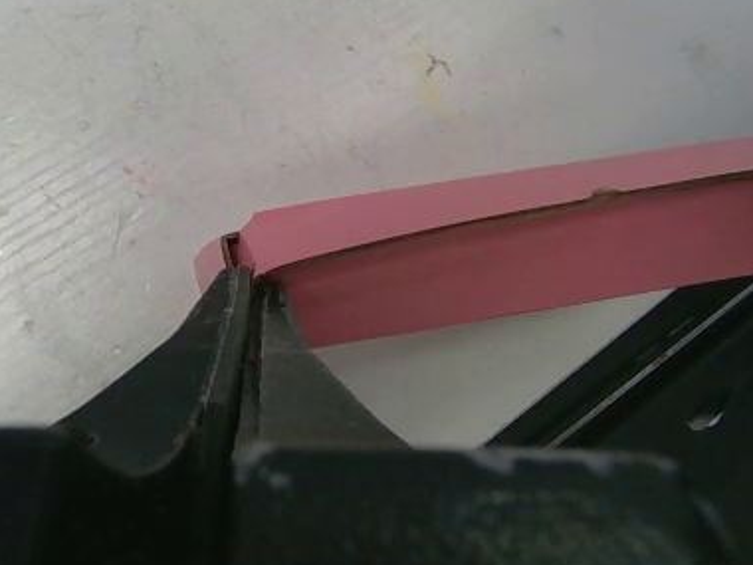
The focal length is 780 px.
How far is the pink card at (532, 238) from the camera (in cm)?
16.3
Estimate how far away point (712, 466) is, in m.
0.25
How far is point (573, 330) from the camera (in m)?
0.24
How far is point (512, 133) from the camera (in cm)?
24.9
